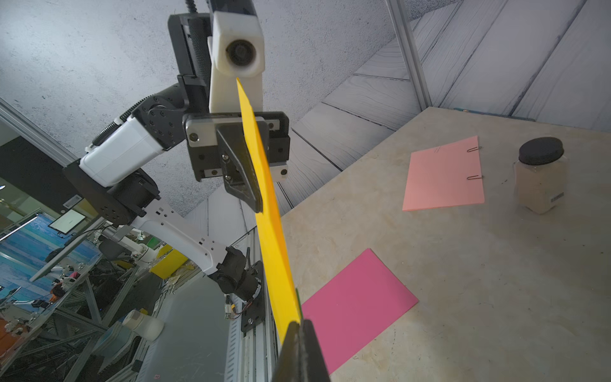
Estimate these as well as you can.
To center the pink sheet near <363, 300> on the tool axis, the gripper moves 11.5 centimeters right and 24.6 centimeters down.
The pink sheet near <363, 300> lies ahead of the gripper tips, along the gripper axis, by 22.4 centimeters.
